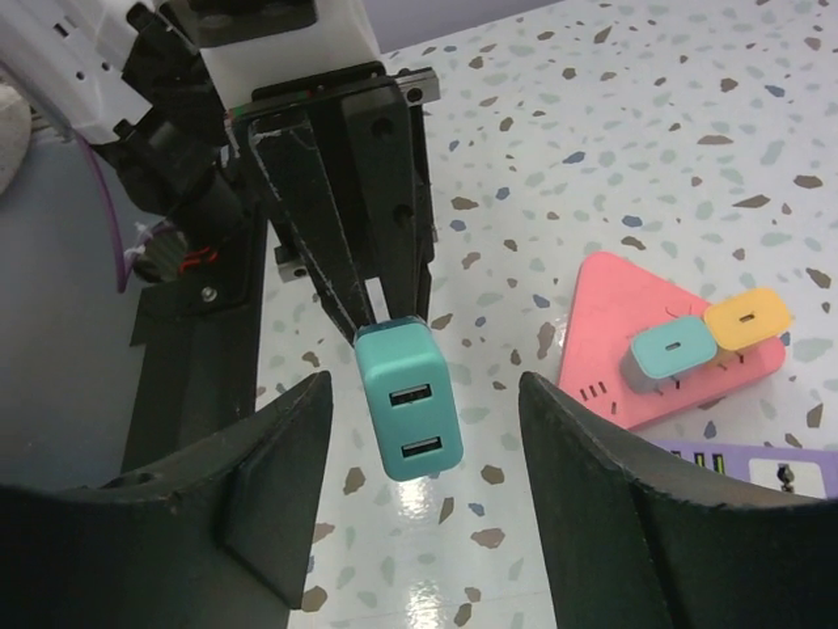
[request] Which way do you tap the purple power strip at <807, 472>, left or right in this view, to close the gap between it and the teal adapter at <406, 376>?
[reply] left
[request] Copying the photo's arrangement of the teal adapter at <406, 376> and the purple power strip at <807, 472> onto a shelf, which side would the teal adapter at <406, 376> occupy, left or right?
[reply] left
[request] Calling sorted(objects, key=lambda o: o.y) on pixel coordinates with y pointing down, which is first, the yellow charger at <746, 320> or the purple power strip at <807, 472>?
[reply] the yellow charger
